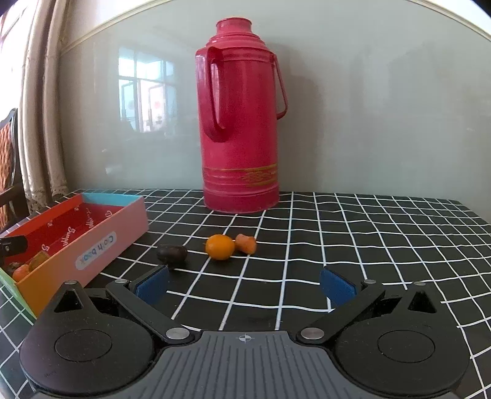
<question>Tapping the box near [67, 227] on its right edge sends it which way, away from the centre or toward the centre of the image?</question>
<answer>away from the centre</answer>
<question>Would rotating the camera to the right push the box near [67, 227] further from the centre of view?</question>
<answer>yes</answer>
